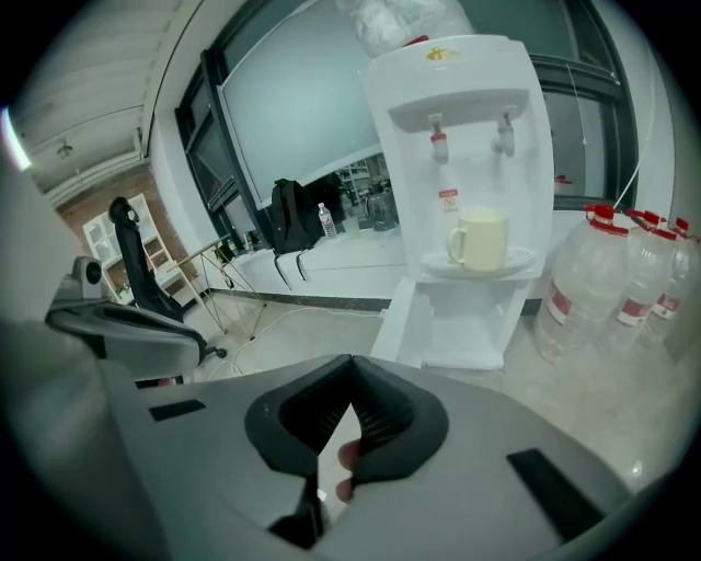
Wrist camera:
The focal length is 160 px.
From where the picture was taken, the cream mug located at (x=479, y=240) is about 21.2 cm away.
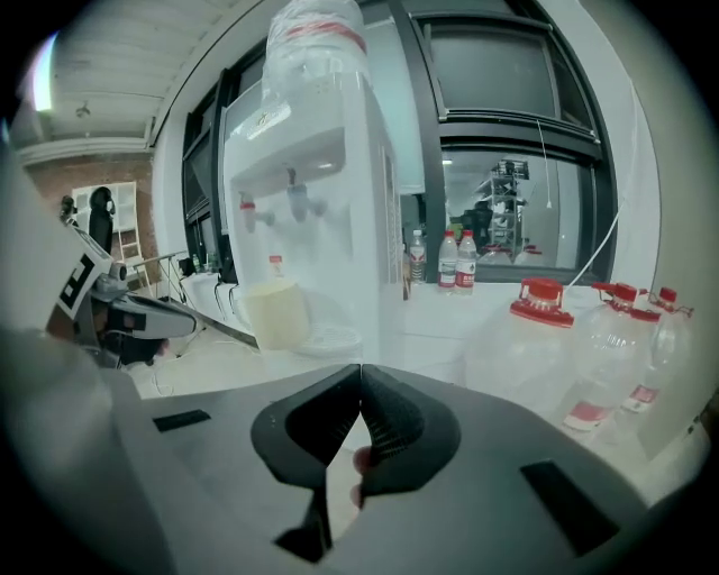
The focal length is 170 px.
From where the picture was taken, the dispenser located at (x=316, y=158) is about 19.6 cm away.
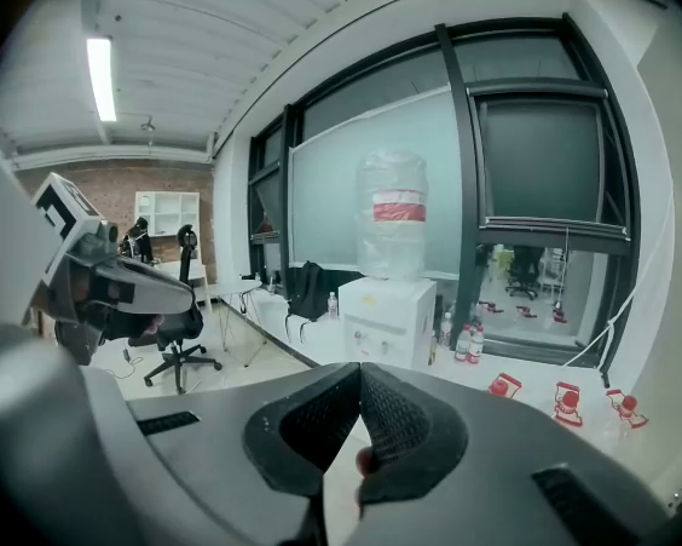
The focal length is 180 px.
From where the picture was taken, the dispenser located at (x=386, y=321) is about 56.6 cm away.
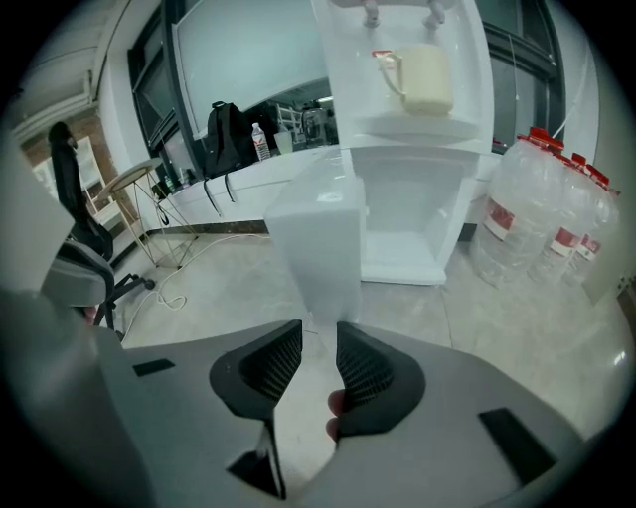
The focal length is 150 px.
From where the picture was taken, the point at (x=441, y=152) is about 19.5 cm away.
